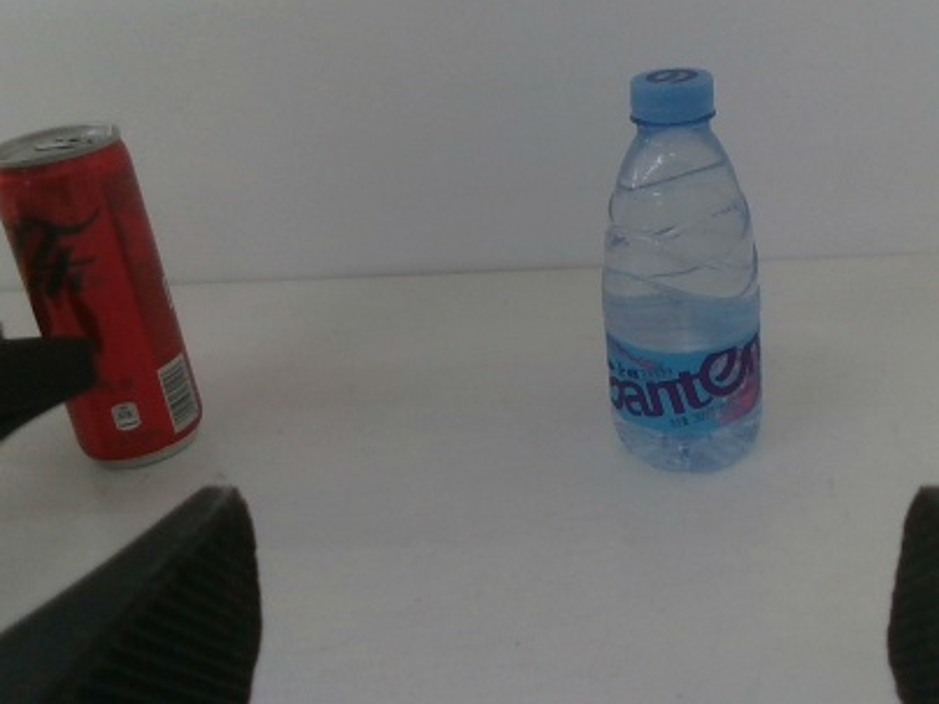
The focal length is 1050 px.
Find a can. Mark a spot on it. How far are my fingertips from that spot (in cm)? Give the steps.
Where the fingertips would meet: pixel (579, 563), depth ≈ 11.9 cm
Can: pixel (96, 298), depth ≈ 44.3 cm
Forward = object depth - fingertip depth = 44.3 - 11.9 = 32.4 cm
Right of the fingertips ≈ -18.5 cm
Down from the fingertips ≈ -2.5 cm
Distance = √(forward² + right² + down²) = √(32.4² + (-18.5)² + (-2.5)²) = 37.4 cm
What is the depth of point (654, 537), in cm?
40.5
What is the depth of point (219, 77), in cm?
63.3
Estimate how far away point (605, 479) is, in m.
0.44
